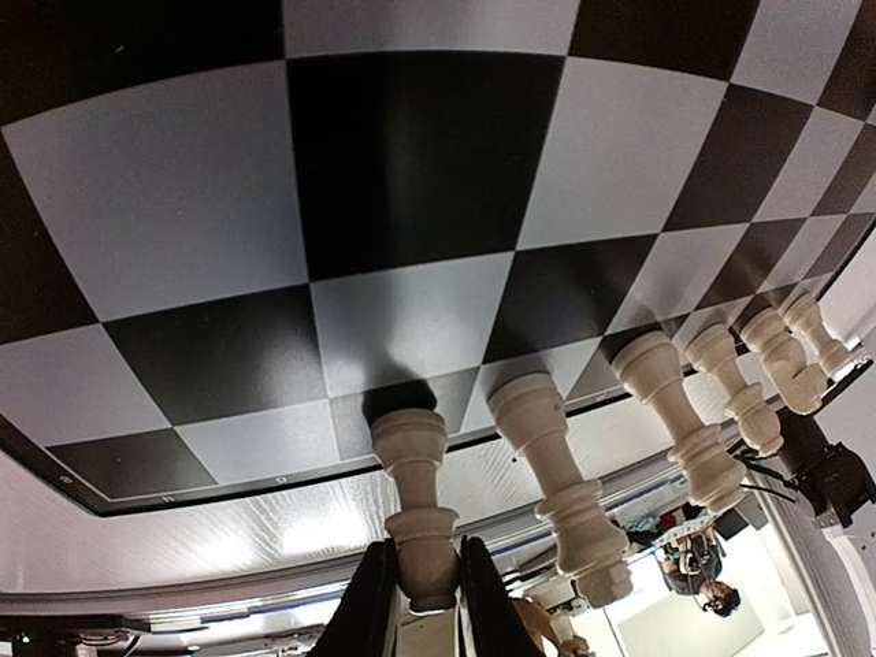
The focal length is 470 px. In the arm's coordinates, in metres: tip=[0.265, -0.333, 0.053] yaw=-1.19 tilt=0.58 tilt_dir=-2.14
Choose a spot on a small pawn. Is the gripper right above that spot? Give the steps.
Small pawn: at (408, 437)
Where the gripper would land: (379, 445)
Offset right in the picture ≈ 0.005 m
Offset up in the picture ≈ 0.016 m
Picture right, in the arm's axes = (cos(yaw), sin(yaw)) = (cos(-1.19), sin(-1.19)) = (0.372, -0.928)
Picture up, in the arm's axes = (-sin(yaw), cos(yaw)) = (0.928, 0.372)
Move = offset right × picture right + offset up × picture up = 0.005 × (0.372, -0.928) + 0.016 × (0.928, 0.372) = (0.017, 0.001) m
Target = tip + move = (0.265, -0.333) + (0.017, 0.001) = (0.282, -0.332) m
Length of the move = √(0.017² + 0.001²) = 0.017 m
Lined up (within 0.02 m)? 0.017 < 0.02, so yes
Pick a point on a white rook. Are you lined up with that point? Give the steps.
White rook: at (527, 411)
Where the gripper would land: (379, 445)
Offset right in the picture ≈ 0.033 m
Offset up in the picture ≈ 0.014 m
Picture right, in the arm's axes = (cos(yaw), sin(yaw)) = (cos(-1.19), sin(-1.19)) = (0.372, -0.928)
Picture up, in the arm's axes = (-sin(yaw), cos(yaw)) = (0.928, 0.372)
Move = offset right × picture right + offset up × picture up = 0.033 × (0.372, -0.928) + 0.014 × (0.928, 0.372) = (0.025, -0.025) m
Target = tip + move = (0.265, -0.333) + (0.025, -0.025) = (0.290, -0.358) m
Length of the move = √(0.025² + (-0.025)²) = 0.035 m
Lined up (within 0.02 m)? 0.035 ≥ 0.02, so no
